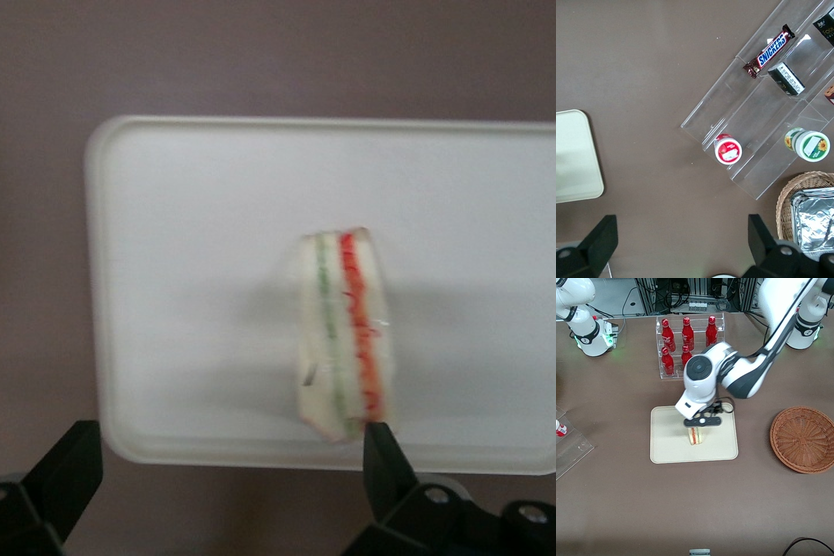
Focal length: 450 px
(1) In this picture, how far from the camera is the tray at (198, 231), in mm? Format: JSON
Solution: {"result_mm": 325}
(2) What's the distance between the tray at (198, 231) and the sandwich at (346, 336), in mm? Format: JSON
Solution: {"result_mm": 129}
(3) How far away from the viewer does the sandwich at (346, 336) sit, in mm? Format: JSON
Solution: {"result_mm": 310}
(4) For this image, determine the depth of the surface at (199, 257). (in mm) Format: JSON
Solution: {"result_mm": 329}
